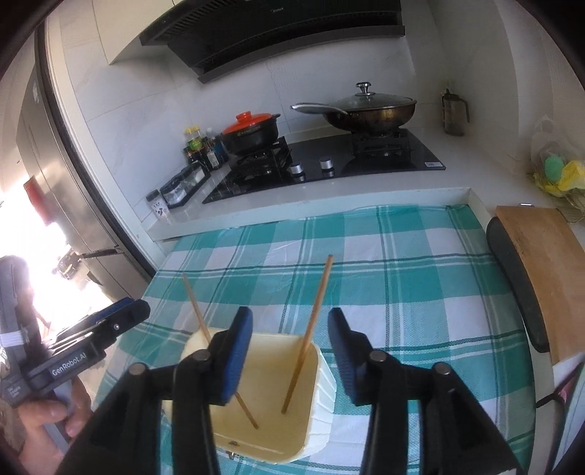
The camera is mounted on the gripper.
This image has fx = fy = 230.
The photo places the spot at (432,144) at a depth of 588 mm.
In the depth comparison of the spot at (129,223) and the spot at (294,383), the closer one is the spot at (294,383).
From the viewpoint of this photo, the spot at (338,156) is 665 mm away.
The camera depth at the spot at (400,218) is 457 mm.
